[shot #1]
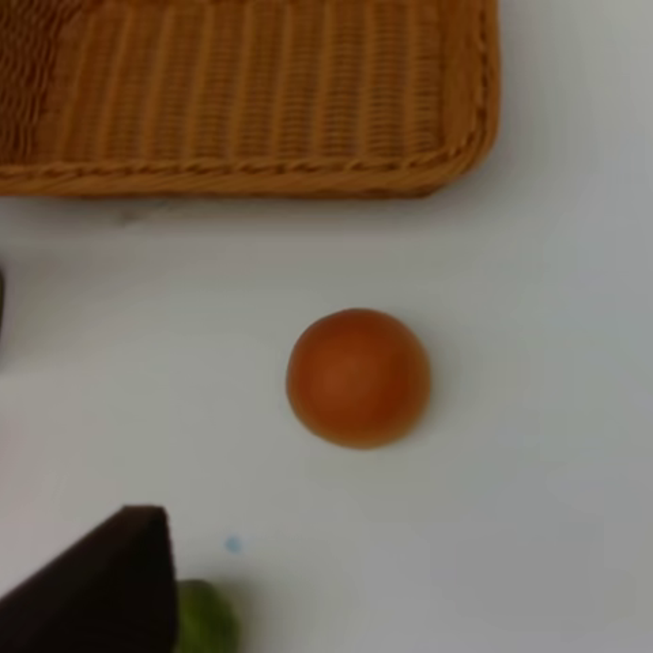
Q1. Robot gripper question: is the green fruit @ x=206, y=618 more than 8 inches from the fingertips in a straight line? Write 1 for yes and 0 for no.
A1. 1

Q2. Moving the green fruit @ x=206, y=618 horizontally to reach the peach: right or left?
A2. right

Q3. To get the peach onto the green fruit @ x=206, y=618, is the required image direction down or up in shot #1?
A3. down

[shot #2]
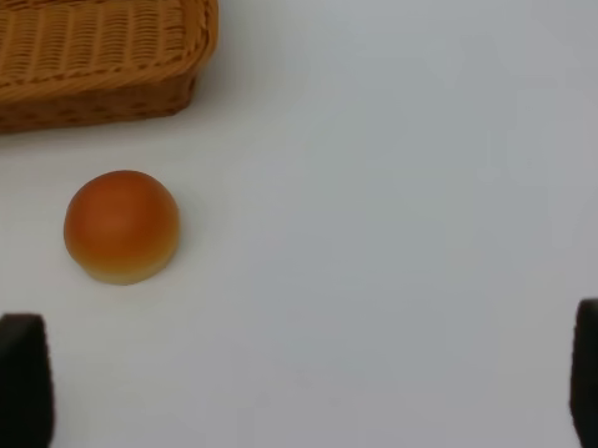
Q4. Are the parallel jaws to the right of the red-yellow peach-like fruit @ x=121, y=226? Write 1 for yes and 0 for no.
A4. 1

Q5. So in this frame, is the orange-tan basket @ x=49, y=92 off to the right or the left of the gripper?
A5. left

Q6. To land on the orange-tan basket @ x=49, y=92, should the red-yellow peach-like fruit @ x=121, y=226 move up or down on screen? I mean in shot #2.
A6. up

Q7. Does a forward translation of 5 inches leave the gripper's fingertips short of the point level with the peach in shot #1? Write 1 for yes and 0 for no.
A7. 1

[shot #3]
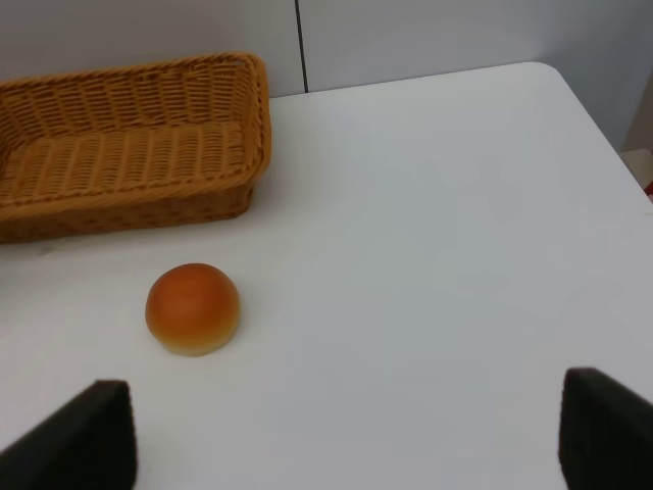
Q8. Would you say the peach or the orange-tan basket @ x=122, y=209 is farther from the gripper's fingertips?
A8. orange-tan basket

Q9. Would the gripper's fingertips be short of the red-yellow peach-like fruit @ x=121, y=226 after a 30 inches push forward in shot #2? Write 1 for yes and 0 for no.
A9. 0

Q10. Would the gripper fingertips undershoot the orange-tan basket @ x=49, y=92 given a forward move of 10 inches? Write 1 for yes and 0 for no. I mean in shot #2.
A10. 1

